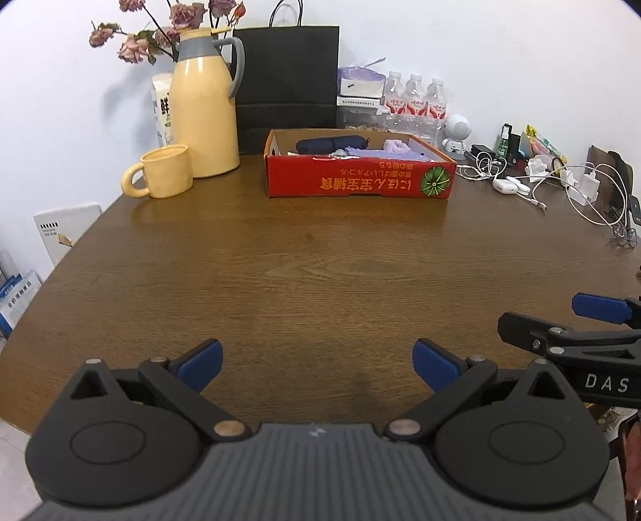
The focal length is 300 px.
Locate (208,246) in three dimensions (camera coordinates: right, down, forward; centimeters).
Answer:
(-14.0, -2.7, 36.0)

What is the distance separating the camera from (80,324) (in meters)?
0.244

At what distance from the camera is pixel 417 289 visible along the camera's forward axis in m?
0.306

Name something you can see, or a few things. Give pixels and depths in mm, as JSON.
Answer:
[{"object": "yellow jug", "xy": [202, 120], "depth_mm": 485}, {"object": "brown table", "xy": [321, 273], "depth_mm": 325}, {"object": "yellow mug", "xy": [164, 171], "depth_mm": 454}, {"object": "shallow red cardboard box", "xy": [357, 180], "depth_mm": 465}]

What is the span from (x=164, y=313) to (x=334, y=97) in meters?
0.593

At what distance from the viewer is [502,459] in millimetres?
43

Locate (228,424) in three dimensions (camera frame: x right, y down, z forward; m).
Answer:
(-0.021, 0.036, 0.060)

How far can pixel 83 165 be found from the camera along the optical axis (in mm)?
738

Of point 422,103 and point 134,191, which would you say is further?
point 422,103

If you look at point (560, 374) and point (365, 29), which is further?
point (365, 29)

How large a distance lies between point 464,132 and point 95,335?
2.997ft

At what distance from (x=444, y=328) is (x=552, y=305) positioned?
16.9cm

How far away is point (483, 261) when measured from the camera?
0.353 metres

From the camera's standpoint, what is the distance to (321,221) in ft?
1.366

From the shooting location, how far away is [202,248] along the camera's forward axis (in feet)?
1.166

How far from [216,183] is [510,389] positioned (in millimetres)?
554

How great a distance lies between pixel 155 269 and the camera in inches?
12.64

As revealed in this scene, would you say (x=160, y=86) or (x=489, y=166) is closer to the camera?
(x=160, y=86)
